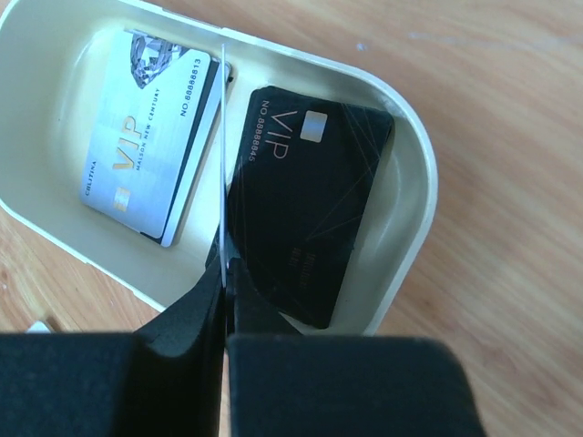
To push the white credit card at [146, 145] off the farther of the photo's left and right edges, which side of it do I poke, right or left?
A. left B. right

A

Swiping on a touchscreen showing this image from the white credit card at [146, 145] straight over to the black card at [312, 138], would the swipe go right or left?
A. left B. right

B

